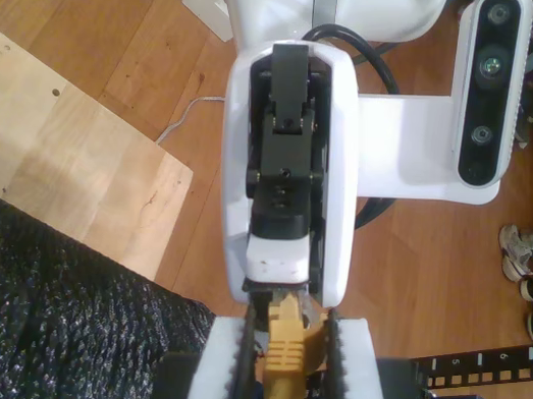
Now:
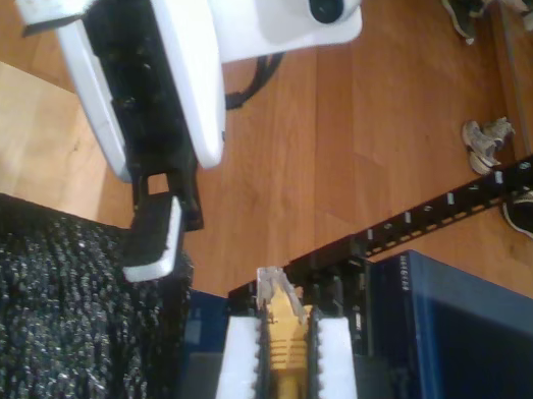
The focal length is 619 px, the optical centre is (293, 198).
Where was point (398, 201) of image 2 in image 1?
[425, 289]
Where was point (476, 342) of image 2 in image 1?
out of view
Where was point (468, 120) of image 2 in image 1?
[508, 223]
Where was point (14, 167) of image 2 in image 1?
[91, 210]
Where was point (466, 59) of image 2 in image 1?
[516, 162]
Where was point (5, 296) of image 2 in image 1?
[64, 351]
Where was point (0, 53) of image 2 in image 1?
[79, 71]
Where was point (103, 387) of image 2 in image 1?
out of view
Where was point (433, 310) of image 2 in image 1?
out of view
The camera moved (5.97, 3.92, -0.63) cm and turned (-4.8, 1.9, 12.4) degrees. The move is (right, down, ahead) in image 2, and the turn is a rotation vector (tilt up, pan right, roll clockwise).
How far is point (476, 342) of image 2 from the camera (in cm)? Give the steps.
Match in image 1: out of view, so can't triangulate
Depth ≈ 54.9 cm
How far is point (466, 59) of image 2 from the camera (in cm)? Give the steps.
Match in image 1: (516, 162)
Lens distortion: small
With the camera's turn undone = (516, 162) rotated by (4.8, -1.9, -12.4) degrees = (477, 66)
Parallax in x = 477 - 466 = 11 px
Pixels from centre = 477 - 293 = 184 px
Depth = (focal length * move right - pixels from centre * move ahead) / parallax = (619 * 5.97 - 184 * (-0.63)) / 11 = (3695.43 - (-115.92)) / 11 = 3811.35 / 11 = 346.5 cm
